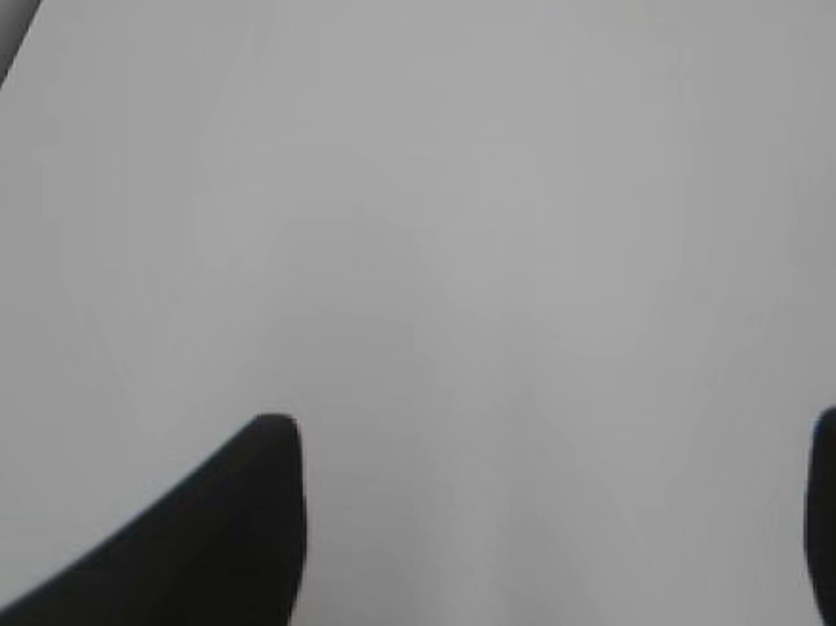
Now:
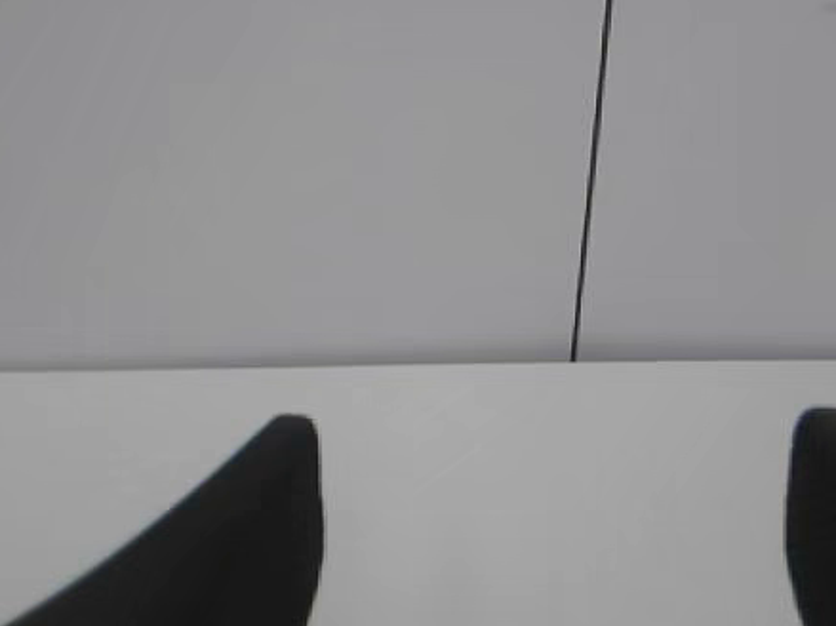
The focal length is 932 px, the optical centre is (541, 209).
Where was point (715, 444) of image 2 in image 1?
out of view
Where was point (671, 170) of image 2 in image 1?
out of view
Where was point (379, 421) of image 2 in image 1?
out of view
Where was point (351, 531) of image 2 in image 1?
[701, 22]
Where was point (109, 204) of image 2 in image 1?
out of view
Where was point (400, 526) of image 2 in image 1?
[736, 24]
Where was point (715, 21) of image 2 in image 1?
out of view
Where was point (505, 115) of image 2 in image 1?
out of view
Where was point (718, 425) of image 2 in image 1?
out of view
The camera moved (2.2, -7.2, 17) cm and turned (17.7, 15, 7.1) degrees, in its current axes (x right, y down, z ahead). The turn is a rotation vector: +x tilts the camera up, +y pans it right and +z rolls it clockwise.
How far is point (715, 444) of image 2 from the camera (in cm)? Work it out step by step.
Match in image 1: out of view, so can't triangulate
Depth ≈ 45.5 cm
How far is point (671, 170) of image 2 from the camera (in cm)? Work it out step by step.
Match in image 1: out of view, so can't triangulate
Depth ≈ 54.5 cm
